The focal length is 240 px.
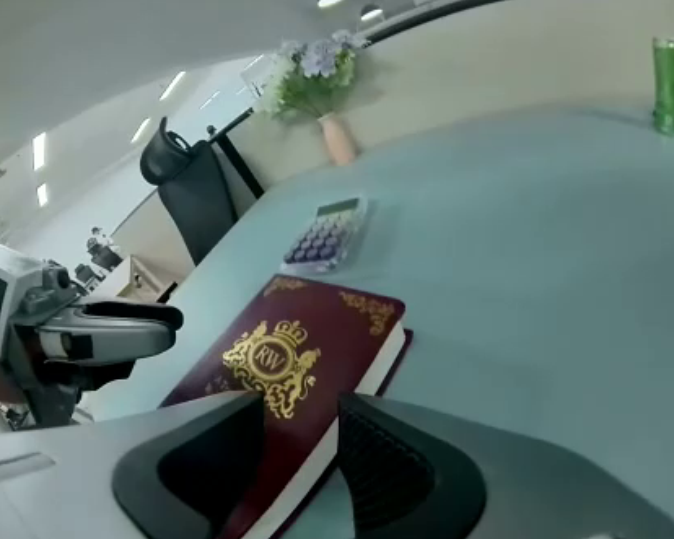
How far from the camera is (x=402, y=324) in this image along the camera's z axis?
207 millimetres

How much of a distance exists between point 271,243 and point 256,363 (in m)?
0.297

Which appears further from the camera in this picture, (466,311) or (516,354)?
(466,311)

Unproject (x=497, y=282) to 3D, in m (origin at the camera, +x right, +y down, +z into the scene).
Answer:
(0.137, 0.011, 0.196)

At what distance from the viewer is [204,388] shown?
17.6cm

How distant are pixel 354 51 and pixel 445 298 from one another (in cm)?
52.0

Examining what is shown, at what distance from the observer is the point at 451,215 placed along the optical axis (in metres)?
0.285

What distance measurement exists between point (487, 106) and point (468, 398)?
61.8 centimetres

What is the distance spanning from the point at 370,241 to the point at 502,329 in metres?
0.185

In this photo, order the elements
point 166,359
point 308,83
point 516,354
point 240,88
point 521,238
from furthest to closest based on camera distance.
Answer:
point 240,88, point 308,83, point 166,359, point 521,238, point 516,354

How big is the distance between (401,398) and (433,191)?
0.933 ft

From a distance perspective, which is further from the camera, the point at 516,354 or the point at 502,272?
the point at 502,272

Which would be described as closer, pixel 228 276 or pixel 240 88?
pixel 228 276

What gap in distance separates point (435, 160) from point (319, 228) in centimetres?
25.4

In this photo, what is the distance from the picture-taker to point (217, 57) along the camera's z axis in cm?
246.2

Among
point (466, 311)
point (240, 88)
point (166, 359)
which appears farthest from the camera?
point (240, 88)

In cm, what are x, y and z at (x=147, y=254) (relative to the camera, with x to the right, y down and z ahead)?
(-138.7, -11.4, 148.1)

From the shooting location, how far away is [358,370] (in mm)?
143

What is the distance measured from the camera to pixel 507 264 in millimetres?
204

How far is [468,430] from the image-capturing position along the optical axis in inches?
2.78

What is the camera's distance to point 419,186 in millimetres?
366

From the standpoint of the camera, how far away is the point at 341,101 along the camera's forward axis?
0.555 meters

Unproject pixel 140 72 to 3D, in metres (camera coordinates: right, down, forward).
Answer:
(-1.933, -2.085, 1.623)
